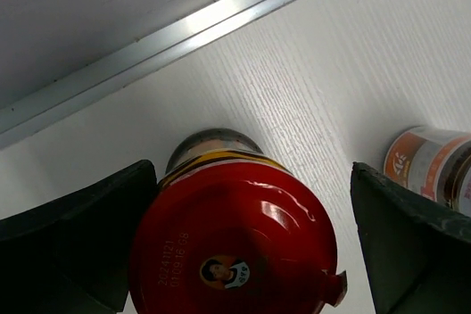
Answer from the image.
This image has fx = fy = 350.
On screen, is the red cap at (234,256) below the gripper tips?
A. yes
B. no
A
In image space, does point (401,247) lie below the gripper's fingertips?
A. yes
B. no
A
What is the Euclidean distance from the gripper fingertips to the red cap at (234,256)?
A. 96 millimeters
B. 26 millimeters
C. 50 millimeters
C
